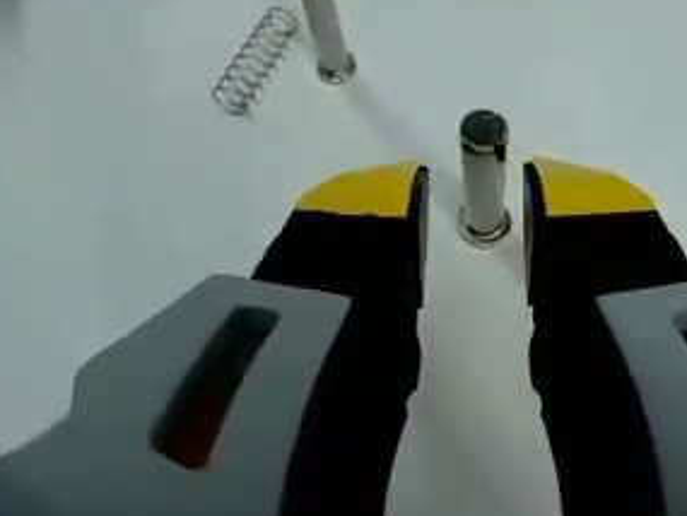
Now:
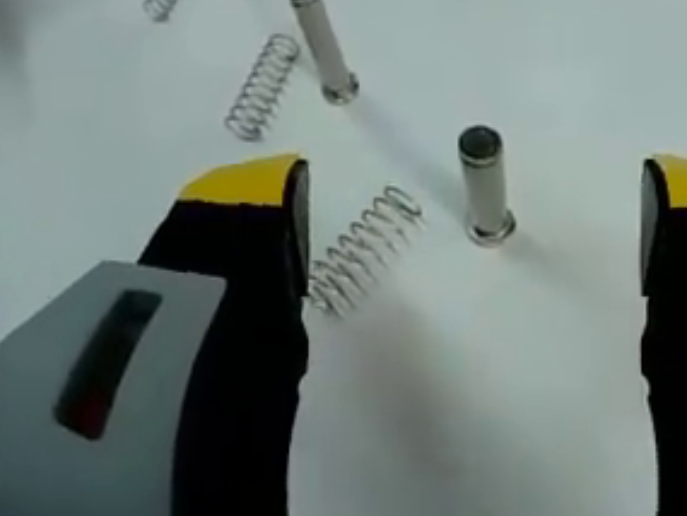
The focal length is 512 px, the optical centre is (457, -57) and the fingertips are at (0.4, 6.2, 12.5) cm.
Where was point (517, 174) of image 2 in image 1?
[515, 170]
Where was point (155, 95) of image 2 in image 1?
[145, 59]
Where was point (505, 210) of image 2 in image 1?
[502, 209]
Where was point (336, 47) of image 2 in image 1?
[336, 24]
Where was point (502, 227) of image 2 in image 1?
[497, 227]
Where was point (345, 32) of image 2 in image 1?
[347, 11]
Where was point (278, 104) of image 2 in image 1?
[269, 79]
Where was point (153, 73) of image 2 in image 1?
[148, 39]
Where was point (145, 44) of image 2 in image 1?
[144, 9]
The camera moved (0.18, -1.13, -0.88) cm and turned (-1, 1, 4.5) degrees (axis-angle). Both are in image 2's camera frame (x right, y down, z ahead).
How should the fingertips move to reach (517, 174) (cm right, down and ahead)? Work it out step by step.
Match in image 1: (515, 170)
Lens distortion: too large to triangulate
Depth by eye ≈ 17.4 cm
Right of the camera ≈ 2.2 cm
Down from the camera ≈ 8.5 cm
Offset = (right, down, depth) - fingertips = (2.2, 8.5, 17.4) - (0.4, 6.2, 12.5) = (1.8, 2.3, 4.9) cm
Between the fingers? no
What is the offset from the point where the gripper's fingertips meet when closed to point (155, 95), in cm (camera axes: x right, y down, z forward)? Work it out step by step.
Match in image 1: (145, 59)
Lens distortion: too large to triangulate
Depth by eye ≈ 21.4 cm
Right of the camera ≈ -15.0 cm
Down from the camera ≈ 7.6 cm
Offset = (right, down, depth) - fingertips = (-15.0, 7.6, 21.4) - (0.4, 6.2, 12.5) = (-15.4, 1.4, 8.9) cm
Between the fingers? no
